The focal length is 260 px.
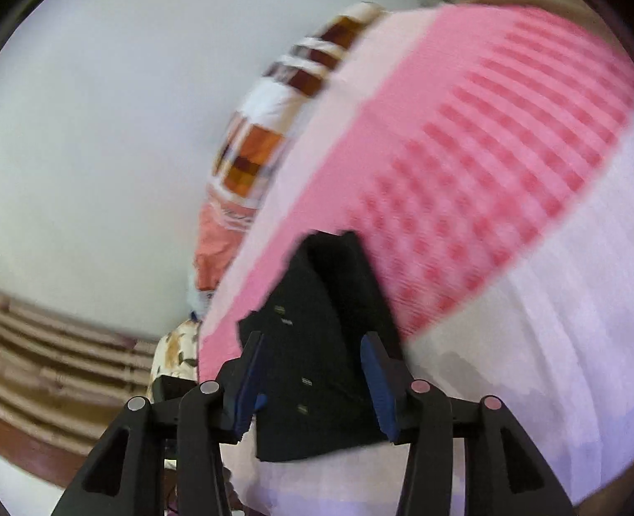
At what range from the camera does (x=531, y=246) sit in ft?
0.385

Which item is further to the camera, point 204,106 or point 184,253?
point 184,253

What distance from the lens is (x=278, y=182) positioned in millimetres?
534

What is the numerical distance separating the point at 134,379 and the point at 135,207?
0.893m

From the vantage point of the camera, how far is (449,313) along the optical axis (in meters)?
0.161

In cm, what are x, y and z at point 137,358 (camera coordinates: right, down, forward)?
(-95.2, 51.9, 102.7)

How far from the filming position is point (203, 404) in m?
0.064

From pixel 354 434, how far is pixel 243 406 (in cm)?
16.4

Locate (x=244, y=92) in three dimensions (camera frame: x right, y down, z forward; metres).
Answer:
(-0.183, -0.428, 0.537)

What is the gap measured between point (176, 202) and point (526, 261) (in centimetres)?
84.3

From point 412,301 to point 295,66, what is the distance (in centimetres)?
52.3

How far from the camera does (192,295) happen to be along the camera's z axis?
32.41 inches

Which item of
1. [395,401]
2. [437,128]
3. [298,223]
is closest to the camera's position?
[395,401]

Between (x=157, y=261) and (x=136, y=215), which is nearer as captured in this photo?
(x=136, y=215)

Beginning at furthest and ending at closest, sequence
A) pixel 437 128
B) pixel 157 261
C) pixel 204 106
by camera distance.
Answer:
pixel 157 261 > pixel 204 106 > pixel 437 128

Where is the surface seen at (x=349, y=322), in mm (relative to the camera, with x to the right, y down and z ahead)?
(28, 54, 209)

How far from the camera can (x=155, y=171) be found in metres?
0.615

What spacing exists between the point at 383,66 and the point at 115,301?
4.271 feet

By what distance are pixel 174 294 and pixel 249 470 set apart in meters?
0.859

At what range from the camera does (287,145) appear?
528 mm

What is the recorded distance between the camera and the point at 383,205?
0.247 meters

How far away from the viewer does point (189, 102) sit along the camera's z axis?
514mm

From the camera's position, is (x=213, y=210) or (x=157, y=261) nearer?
(x=213, y=210)
